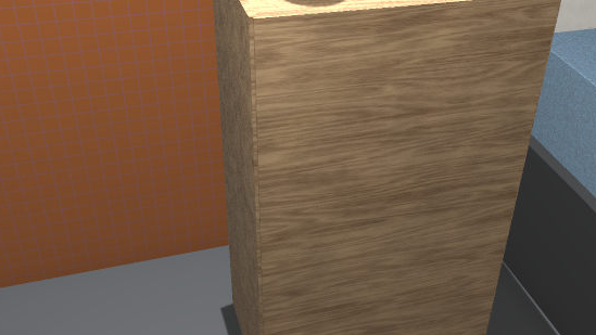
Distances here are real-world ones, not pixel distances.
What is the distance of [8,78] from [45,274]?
0.338m

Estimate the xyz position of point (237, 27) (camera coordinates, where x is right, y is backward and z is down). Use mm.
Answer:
(-59, -757, -139)

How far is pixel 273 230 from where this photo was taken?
836 mm

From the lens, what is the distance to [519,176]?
2.940 feet

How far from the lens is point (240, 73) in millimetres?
779

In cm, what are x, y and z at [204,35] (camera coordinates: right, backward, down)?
(-12.7, -105.0, -18.1)

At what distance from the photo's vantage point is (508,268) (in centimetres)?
121.9

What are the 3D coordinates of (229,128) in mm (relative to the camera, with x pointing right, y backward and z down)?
(-81, -908, -47)

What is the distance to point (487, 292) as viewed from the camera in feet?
3.292

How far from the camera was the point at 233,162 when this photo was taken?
0.916m

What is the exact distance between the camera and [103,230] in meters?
1.180

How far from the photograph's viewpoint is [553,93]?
8.132 feet

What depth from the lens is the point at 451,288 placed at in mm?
977
